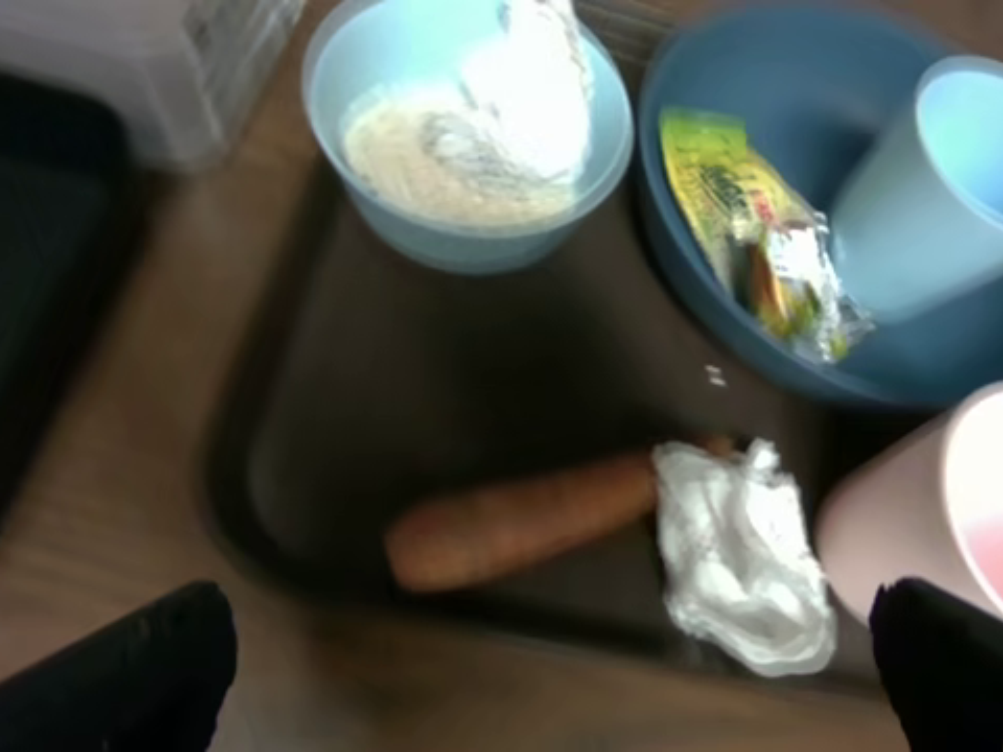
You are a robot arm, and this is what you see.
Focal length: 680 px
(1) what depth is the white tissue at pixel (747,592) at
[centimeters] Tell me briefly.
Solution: Around 21.2 cm.
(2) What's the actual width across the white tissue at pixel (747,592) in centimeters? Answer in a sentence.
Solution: It's about 4.7 cm across.
